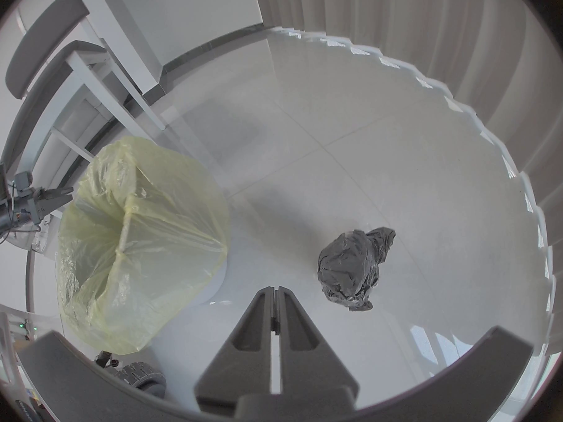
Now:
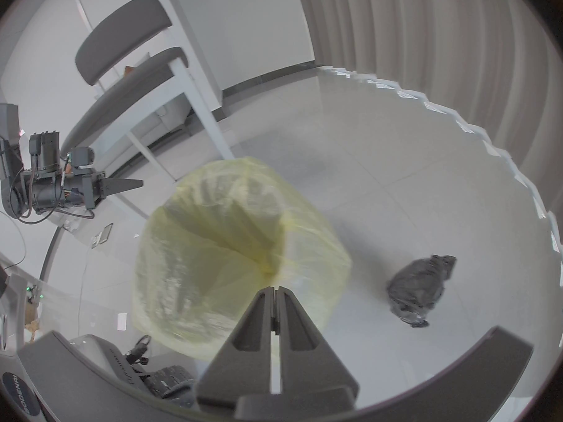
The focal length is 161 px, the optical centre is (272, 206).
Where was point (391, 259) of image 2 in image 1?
[328, 227]
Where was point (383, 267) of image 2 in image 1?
[318, 238]
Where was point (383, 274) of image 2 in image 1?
[318, 246]
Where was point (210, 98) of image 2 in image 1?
[145, 77]
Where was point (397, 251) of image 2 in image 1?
[337, 218]
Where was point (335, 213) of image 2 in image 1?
[266, 182]
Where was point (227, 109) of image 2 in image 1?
[170, 84]
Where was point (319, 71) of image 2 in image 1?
[270, 33]
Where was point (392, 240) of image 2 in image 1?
[331, 206]
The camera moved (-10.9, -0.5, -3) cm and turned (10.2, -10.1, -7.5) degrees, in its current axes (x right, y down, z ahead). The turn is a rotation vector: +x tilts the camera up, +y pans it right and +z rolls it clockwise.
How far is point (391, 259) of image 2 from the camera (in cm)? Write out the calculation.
In image 1: (328, 227)
Lens distortion: too large to triangulate
Estimated depth ≈ 29.5 cm
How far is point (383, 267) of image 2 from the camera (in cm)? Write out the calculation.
In image 1: (318, 238)
Lens distortion: too large to triangulate
Estimated depth ≈ 29.2 cm
